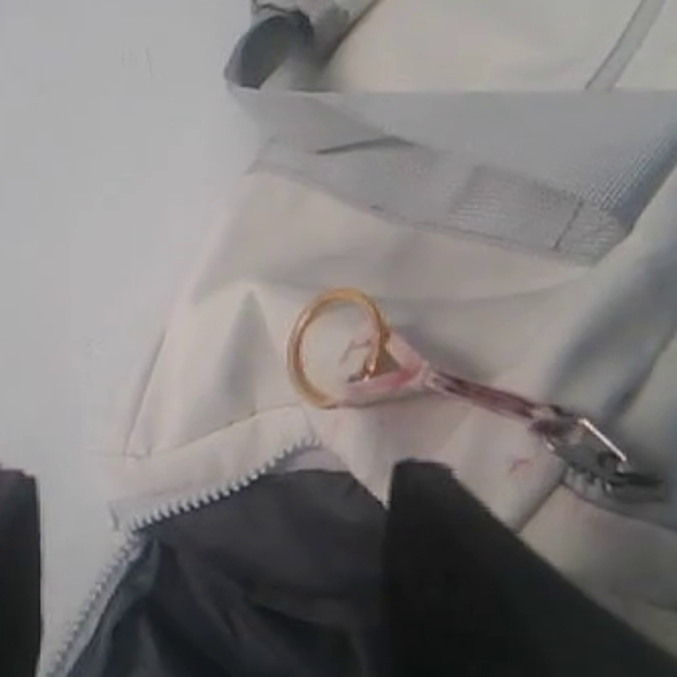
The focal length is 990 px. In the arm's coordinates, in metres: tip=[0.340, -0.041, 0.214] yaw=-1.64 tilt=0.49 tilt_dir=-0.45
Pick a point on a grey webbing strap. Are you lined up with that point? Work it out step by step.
Grey webbing strap: pixel (538, 170)
Going straight down, the gripper lands at: (66, 414)
Gap right in the image ~ 0.111 m
Gap up in the image ~ 0.070 m
Image right, in the arm's axes = (cos(yaw), sin(yaw)) = (cos(-1.64), sin(-1.64)) = (-0.069, -0.998)
Image up, in the arm's axes = (-sin(yaw), cos(yaw)) = (0.998, -0.069)
Move = gap right * image right + gap up * image up = 0.111 * (-0.069, -0.998) + 0.070 * (0.998, -0.069) = (0.062, -0.116) m
New position = tip + move = (0.340, -0.041) + (0.062, -0.116) = (0.402, -0.157) m
Distance to move = sqrt(0.062**2 + (-0.116)**2) = 0.132 m
Lined up (within 0.02 m)? 0.132 >= 0.02, so no
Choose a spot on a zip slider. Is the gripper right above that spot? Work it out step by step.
Zip slider: pixel (570, 437)
Going straight down, the gripper lands at: (66, 414)
Gap right in the image ~ 0.099 m
Gap up in the image ~ 0.004 m
Image right, in the arm's axes = (cos(yaw), sin(yaw)) = (cos(-1.64), sin(-1.64)) = (-0.069, -0.998)
Image up, in the arm's axes = (-sin(yaw), cos(yaw)) = (0.998, -0.069)
Move = gap right * image right + gap up * image up = 0.099 * (-0.069, -0.998) + 0.004 * (0.998, -0.069) = (-0.003, -0.099) m
New position = tip + move = (0.340, -0.041) + (-0.003, -0.099) = (0.337, -0.140) m
Distance to move = sqrt((-0.003)**2 + (-0.099)**2) = 0.099 m
Lined up (within 0.02 m)? 0.099 >= 0.02, so no
